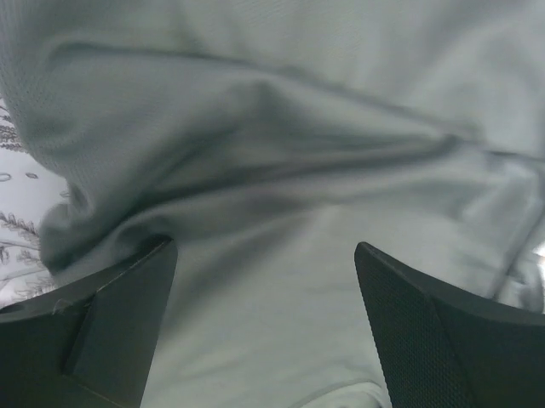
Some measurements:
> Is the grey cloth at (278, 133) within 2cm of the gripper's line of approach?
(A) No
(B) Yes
(A) No
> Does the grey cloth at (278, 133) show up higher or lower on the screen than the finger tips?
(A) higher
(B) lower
(A) higher
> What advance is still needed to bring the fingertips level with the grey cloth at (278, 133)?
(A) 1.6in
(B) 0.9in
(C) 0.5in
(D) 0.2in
(A) 1.6in
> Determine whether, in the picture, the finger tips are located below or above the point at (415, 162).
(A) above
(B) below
(B) below
